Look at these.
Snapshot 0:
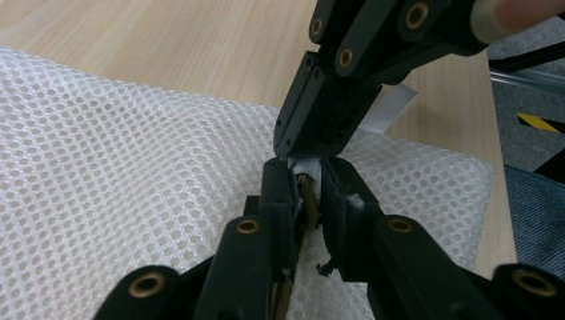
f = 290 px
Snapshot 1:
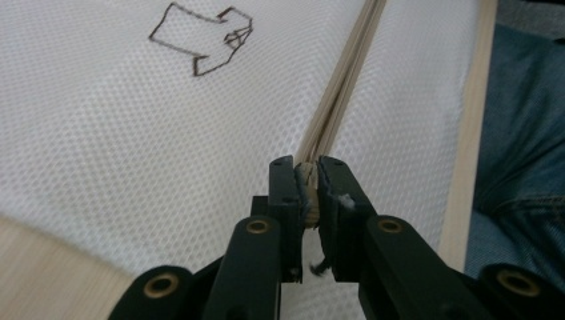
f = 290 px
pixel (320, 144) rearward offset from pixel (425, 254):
10.4 cm
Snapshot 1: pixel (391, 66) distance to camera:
19.0 cm
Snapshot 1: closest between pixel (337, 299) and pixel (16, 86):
pixel (337, 299)
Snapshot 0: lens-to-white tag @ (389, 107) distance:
12.0 cm
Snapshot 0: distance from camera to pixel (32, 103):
12.1 cm
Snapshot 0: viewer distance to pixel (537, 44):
118.8 cm
